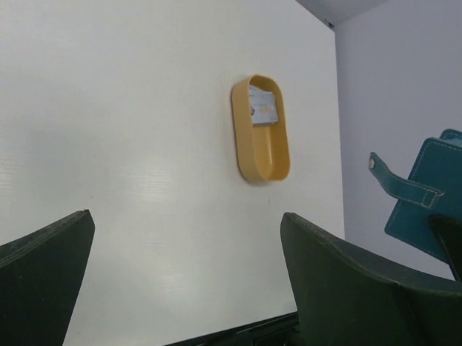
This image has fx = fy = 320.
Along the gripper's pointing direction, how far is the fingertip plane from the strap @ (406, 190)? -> 87mm
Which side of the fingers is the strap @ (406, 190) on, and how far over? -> right 183mm
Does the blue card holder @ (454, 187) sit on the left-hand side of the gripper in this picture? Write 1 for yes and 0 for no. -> 0
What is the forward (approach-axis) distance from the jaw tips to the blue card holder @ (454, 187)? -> 78mm
